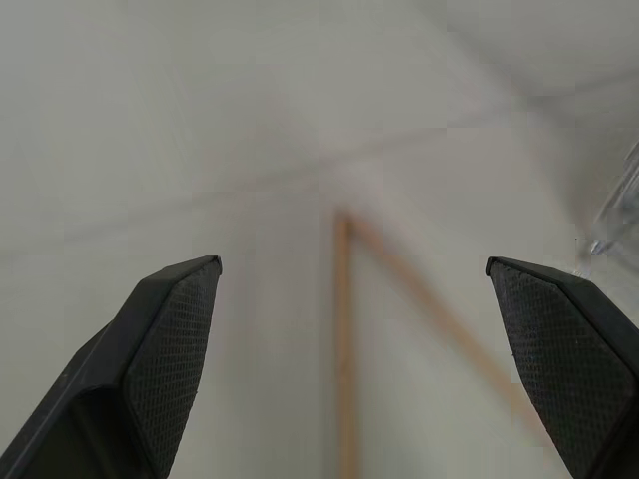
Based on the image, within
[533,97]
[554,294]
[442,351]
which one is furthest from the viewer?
[533,97]

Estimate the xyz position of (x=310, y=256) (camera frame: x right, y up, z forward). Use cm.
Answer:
(-0.5, -0.9, 21.0)

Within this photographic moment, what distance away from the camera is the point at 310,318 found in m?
0.193

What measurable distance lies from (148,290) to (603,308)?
8.2 cm

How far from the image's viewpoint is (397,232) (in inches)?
8.60

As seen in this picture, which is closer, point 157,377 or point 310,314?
point 157,377

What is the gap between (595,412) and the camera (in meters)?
0.063

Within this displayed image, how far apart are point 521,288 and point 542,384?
2.1 centimetres

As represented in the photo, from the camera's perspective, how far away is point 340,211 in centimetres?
22.4

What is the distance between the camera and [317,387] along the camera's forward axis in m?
0.176

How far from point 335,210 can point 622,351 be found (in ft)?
0.564

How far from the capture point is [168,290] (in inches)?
2.82

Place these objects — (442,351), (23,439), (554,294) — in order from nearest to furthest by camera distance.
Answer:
1. (23,439)
2. (554,294)
3. (442,351)

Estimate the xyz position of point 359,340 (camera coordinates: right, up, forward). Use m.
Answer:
(0.019, -0.048, 0.190)

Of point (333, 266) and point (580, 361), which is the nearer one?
point (580, 361)

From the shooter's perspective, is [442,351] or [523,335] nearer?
[523,335]

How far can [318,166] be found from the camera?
0.780 ft

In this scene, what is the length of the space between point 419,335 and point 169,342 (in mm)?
146

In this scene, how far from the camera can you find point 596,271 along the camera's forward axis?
210 mm

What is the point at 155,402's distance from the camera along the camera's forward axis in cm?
6.4

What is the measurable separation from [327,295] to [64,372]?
0.482 feet

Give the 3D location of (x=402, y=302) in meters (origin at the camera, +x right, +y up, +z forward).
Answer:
(0.042, -0.032, 0.200)

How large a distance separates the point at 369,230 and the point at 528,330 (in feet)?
0.455
